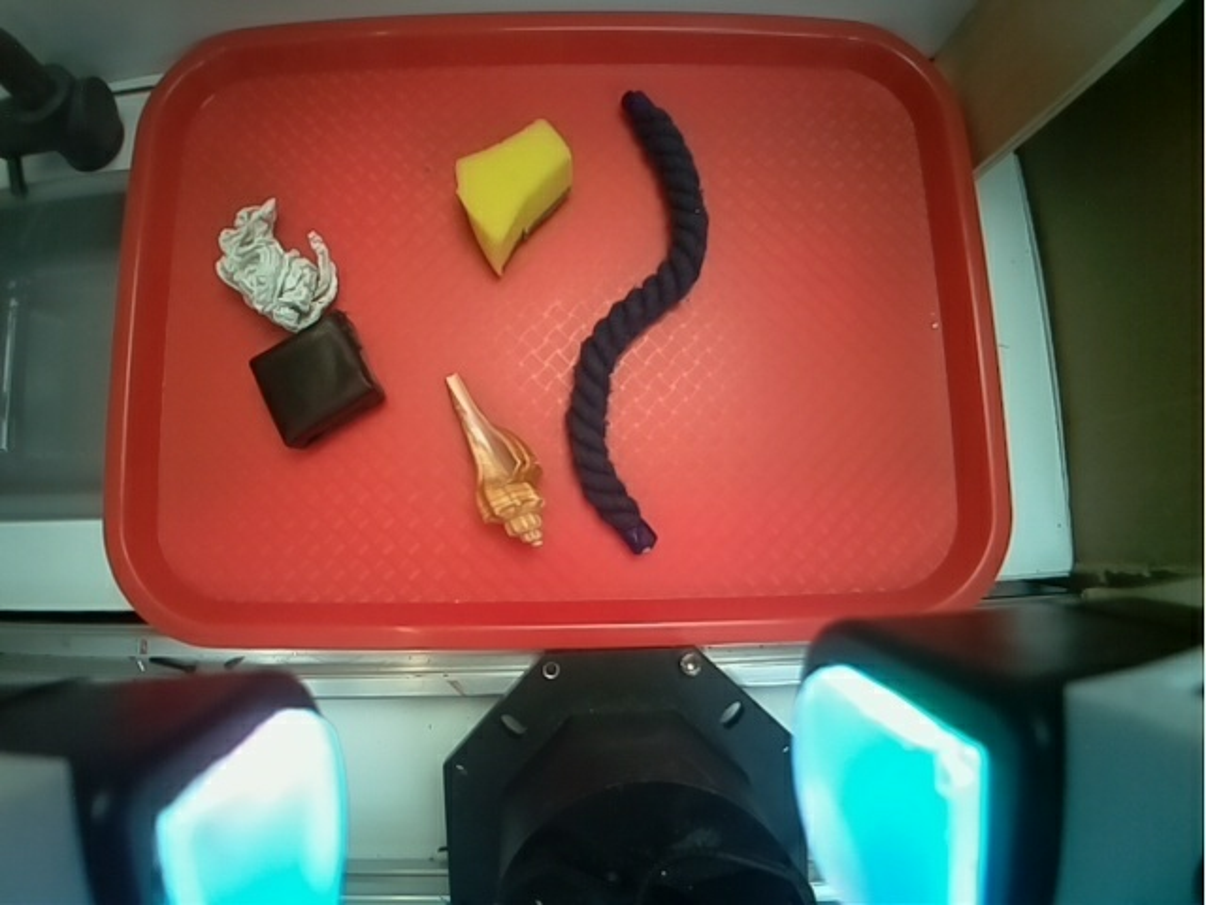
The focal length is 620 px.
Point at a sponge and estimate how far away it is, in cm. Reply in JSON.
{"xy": [513, 193], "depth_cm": 26.8}
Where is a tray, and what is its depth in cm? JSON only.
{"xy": [850, 545], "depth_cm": 28.7}
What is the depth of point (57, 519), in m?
0.28
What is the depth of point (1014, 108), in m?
0.27
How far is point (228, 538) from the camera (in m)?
0.28
